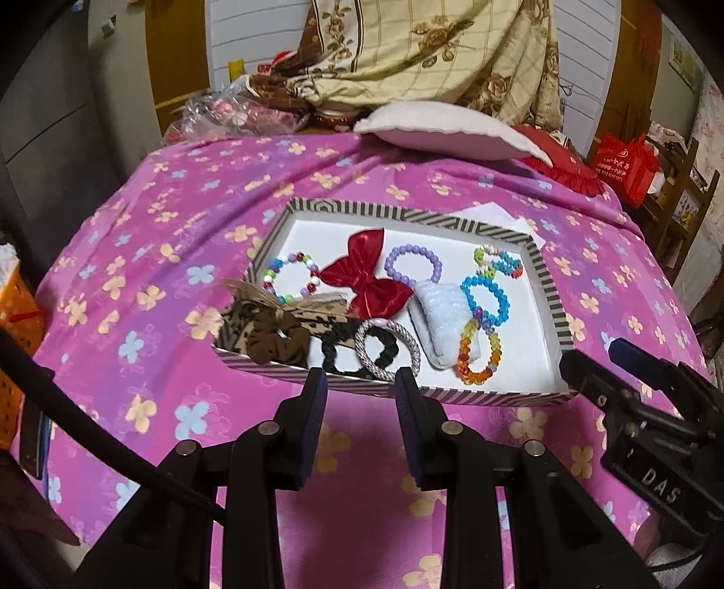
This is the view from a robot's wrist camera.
What distance separates the red bow seen at 367,272 from the camera? Reply in plain English. The camera's distance to the red bow seen at 367,272 comes out to 28.2 cm.
Under 70 cm from the camera, point 475,126? Write 1 for yes and 0 for no. 1
Would you say point 225,201 is behind point 483,330, depth-wise, from the camera's view? Write 1 for yes and 0 for no. 1
How far is point 367,98 from where the picture was taken? Reply in plain English. The camera depth at point 367,98 is 67.1 cm.
What distance is there between the red bow seen at 367,272 and point 296,503? Reply in plain English. A straight line from the red bow seen at 367,272 to point 296,503 would be 22.3 cm long.
